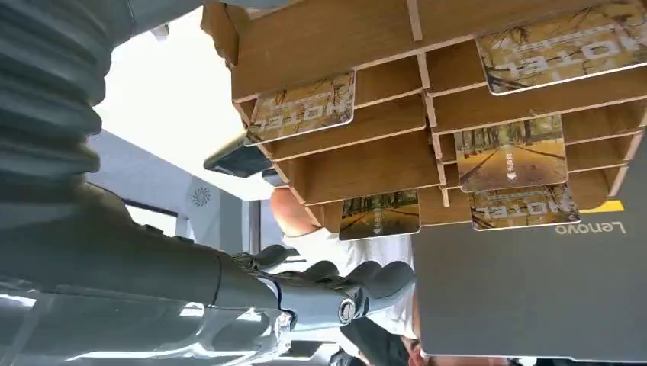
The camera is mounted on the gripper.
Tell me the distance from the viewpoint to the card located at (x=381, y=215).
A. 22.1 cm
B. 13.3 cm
A
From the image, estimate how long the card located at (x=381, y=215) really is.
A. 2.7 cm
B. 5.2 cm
B
